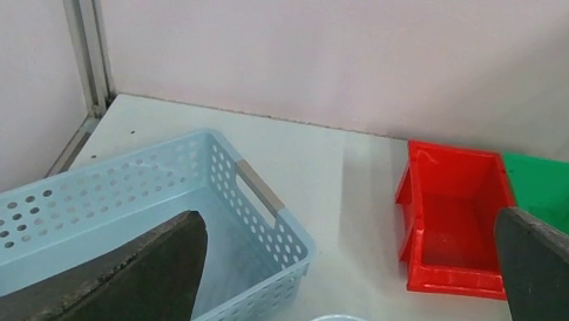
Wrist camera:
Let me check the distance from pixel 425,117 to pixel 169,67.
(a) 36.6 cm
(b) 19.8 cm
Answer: a
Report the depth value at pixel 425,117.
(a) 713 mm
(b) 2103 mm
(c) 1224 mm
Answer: a
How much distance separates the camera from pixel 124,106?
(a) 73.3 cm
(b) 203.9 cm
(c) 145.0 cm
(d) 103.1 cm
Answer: a
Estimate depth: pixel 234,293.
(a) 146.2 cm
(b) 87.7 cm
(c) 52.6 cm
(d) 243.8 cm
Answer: c
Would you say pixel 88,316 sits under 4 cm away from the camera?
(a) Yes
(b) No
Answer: b
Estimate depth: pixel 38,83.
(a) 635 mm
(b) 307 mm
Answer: a
